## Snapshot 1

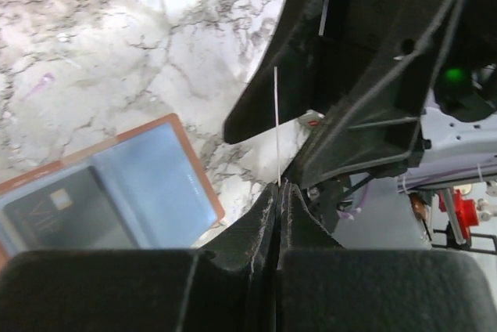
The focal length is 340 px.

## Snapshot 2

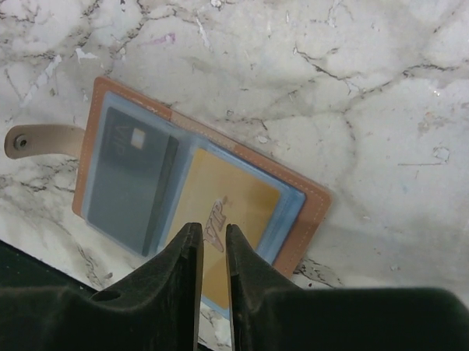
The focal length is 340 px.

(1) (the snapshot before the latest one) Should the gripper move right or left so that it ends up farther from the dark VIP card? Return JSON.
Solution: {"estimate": "right"}
